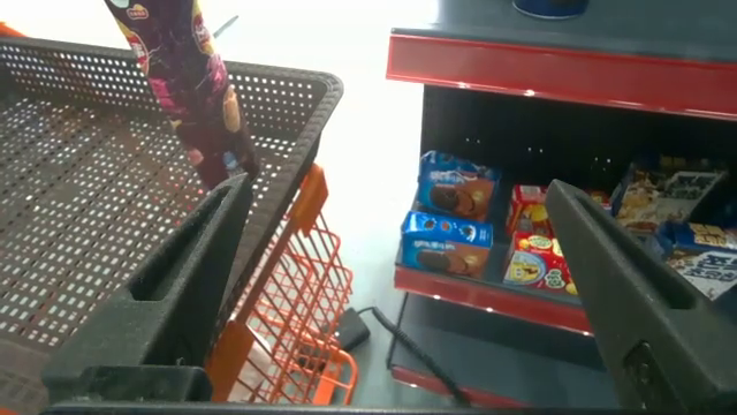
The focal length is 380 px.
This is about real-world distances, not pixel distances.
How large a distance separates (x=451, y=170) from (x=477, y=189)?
52 mm

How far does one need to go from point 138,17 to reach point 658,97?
397 mm

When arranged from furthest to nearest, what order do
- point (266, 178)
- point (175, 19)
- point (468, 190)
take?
point (468, 190) → point (266, 178) → point (175, 19)

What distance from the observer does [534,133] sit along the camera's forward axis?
61.5 cm

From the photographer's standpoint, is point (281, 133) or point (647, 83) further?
point (281, 133)

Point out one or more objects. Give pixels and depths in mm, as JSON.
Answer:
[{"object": "can", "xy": [184, 85], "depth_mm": 297}]

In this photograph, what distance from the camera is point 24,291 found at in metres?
0.340

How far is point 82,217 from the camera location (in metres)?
0.390

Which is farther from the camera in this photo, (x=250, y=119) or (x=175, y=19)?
(x=250, y=119)

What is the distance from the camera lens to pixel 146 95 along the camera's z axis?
1.570 feet

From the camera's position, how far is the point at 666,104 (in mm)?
303

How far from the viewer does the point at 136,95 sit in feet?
1.580

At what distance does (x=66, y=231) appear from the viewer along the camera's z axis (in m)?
0.380

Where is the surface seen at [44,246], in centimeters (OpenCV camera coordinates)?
(-32.2, 3.3, 36.9)

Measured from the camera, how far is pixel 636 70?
296mm

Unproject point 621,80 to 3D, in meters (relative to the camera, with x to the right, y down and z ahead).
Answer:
(0.204, -0.107, 0.301)

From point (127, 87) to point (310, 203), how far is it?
0.306 metres

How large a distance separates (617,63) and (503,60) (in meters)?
0.087
